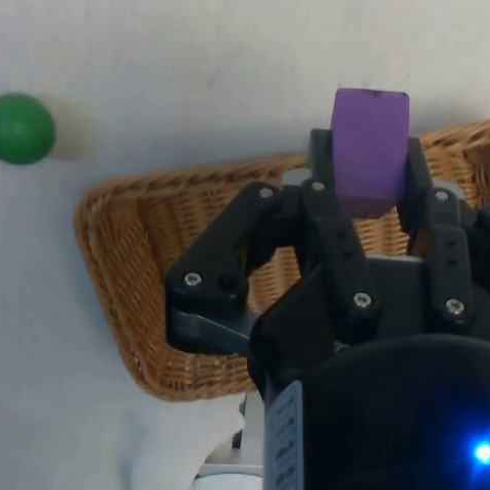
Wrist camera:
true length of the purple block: 1.7 in
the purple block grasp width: 1.0 in
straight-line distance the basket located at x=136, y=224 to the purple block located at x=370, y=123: 10.5 in
